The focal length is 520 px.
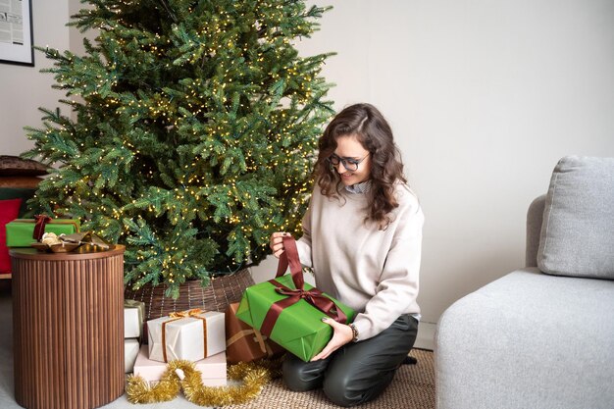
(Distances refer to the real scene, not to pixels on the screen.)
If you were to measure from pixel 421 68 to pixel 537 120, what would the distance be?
23.9 inches

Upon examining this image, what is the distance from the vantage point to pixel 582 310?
1321mm

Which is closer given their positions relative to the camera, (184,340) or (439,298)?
(184,340)

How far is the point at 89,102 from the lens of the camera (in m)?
2.24

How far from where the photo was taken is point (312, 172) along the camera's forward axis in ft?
7.41

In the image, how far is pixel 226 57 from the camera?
2107 millimetres

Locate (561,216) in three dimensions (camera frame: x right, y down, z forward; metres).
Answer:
(0.85, 0.04, 1.73)

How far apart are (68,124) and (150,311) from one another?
2.91 feet

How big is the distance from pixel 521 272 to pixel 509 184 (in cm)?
75

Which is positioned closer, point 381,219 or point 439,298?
point 381,219

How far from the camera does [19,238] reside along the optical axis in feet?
5.75

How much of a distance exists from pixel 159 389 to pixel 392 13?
2.07m

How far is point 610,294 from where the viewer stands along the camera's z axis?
1.46 metres

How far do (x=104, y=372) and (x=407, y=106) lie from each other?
1839mm

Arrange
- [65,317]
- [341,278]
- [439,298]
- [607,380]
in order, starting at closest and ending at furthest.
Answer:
[607,380], [65,317], [341,278], [439,298]

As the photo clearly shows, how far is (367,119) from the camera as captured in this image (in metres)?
1.87

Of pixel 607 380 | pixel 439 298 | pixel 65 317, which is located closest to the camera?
pixel 607 380

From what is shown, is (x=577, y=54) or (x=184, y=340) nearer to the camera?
(x=184, y=340)

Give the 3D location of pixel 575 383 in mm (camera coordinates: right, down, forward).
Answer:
(621, 413, 1202)

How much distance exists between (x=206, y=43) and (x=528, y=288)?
4.91 ft

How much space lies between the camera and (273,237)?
1.98m

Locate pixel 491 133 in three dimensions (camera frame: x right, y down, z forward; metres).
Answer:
(0.88, -0.34, 2.49)

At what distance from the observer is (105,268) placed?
5.55 ft
